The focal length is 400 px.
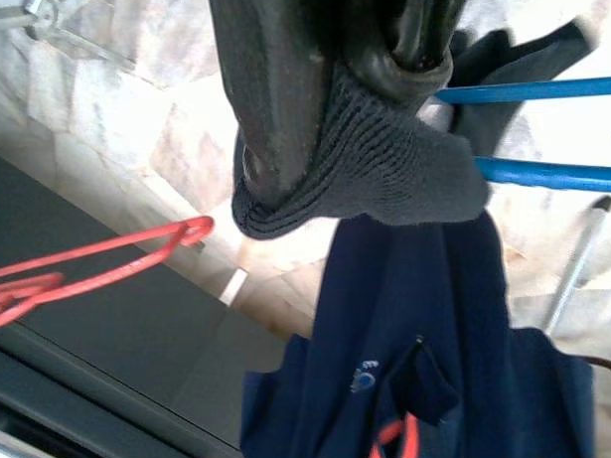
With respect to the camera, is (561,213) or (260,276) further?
(260,276)

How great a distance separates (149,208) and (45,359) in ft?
1.784

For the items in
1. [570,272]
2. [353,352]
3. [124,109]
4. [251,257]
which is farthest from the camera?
[251,257]

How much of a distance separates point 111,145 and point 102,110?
0.104 metres

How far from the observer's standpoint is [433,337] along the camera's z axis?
46.6 cm

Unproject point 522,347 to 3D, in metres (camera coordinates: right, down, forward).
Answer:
(0.251, 0.137, 0.457)

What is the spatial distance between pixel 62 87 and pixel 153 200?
1.254 feet

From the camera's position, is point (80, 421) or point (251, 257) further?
point (251, 257)

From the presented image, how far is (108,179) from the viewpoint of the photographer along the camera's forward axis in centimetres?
122.8

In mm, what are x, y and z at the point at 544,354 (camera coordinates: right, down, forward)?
(270, 141, 445)

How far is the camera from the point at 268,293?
1.346 meters

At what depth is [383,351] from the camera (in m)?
0.475

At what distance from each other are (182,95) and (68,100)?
36.4 centimetres

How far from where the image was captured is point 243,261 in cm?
128.6

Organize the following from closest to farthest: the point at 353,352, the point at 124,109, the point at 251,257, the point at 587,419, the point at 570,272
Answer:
the point at 587,419
the point at 353,352
the point at 570,272
the point at 124,109
the point at 251,257

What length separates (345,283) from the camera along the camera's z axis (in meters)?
0.579

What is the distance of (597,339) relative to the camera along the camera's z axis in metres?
1.044

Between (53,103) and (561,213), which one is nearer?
(561,213)

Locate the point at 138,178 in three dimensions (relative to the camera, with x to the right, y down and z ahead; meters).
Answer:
(-0.501, -0.153, 1.192)

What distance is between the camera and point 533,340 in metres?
0.462

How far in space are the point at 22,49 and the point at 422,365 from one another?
121.4 cm

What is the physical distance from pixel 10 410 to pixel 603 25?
56.64 inches

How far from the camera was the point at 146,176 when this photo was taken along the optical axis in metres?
1.176
